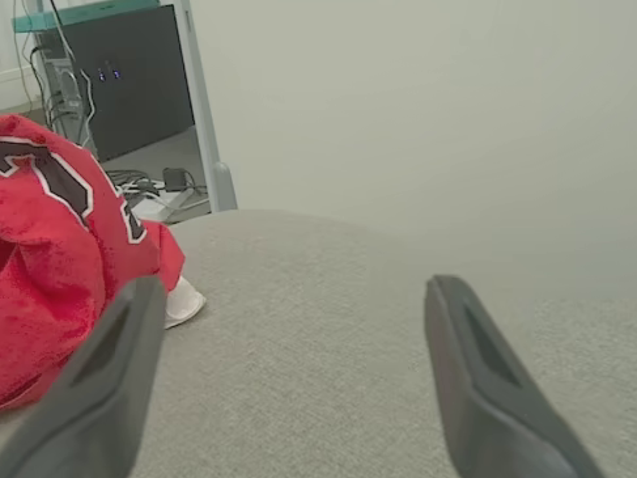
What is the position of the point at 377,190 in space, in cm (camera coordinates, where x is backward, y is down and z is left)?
(-91.5, -6.9, -7.9)

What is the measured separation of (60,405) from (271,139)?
3.191ft

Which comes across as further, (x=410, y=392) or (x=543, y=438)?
(x=410, y=392)

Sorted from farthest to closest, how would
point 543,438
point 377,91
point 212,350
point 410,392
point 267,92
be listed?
point 267,92
point 377,91
point 212,350
point 410,392
point 543,438

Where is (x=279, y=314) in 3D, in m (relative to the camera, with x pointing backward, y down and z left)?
(-0.393, 0.046, 0.025)

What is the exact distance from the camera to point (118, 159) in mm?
1979

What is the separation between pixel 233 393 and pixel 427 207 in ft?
1.92

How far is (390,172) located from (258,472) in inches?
25.99

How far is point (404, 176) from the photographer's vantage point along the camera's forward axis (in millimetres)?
870

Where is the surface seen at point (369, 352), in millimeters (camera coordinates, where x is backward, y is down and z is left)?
(-341, 59, -25)

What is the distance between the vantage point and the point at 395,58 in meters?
0.82

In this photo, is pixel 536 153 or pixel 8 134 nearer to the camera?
pixel 8 134

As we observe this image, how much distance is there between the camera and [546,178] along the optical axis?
73.4 cm

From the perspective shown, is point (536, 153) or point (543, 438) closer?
point (543, 438)

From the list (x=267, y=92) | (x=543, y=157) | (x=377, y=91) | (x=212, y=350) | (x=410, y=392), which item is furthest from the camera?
(x=267, y=92)

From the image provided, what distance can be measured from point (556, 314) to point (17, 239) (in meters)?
0.29

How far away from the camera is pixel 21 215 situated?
1.056 feet

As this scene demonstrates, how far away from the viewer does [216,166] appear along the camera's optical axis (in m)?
1.15

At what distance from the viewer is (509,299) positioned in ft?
1.27

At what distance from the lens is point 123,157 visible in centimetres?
198.0

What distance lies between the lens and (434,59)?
777 mm

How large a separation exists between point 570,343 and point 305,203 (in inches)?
28.49

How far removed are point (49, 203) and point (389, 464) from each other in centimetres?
21.4
